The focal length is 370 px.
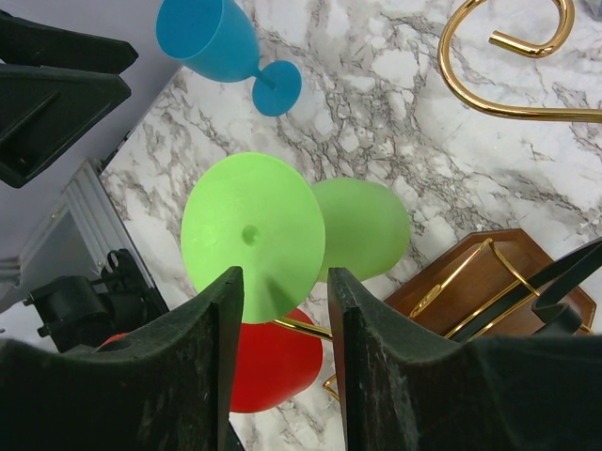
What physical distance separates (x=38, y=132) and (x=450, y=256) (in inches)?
13.88

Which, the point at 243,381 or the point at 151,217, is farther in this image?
the point at 151,217

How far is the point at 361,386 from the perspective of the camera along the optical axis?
7.4cm

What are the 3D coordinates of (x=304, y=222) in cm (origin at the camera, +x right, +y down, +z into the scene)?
(0.1, -0.2, 15.0)

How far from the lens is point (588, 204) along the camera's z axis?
13.07 inches

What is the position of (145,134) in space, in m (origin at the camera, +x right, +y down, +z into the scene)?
(-0.255, -0.150, 0.597)

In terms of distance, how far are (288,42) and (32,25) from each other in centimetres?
31.0

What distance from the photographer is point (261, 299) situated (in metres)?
0.16

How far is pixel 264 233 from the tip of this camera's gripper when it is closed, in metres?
0.02

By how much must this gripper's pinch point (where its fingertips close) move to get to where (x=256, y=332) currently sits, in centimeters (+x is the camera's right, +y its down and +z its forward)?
(-2.7, 5.8, 11.8)

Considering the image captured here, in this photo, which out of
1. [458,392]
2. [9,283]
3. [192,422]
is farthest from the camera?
[9,283]

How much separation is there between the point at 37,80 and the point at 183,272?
37.8 cm

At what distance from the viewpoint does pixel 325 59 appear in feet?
1.50

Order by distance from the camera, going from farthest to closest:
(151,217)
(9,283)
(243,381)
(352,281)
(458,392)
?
(9,283)
(151,217)
(243,381)
(352,281)
(458,392)

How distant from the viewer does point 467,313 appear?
35.5cm

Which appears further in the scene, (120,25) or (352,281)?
(120,25)

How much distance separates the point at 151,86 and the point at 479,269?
56.6 cm

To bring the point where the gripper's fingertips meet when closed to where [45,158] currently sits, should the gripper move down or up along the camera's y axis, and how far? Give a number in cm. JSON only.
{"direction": "up", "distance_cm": 5.9}

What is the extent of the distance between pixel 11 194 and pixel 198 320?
0.72m

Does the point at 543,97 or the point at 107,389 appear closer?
the point at 107,389

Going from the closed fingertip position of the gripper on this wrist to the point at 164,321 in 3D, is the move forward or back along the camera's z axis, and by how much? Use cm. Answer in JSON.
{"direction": "back", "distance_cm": 5.8}

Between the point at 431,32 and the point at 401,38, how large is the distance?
0.03m

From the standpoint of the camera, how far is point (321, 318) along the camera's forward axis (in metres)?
0.44

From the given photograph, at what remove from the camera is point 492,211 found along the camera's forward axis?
0.37 m

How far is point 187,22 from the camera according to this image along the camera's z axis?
1.242 feet

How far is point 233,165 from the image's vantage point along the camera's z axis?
16.3 cm

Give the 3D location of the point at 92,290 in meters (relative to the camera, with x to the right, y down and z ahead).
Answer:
(-0.276, 0.084, 0.483)
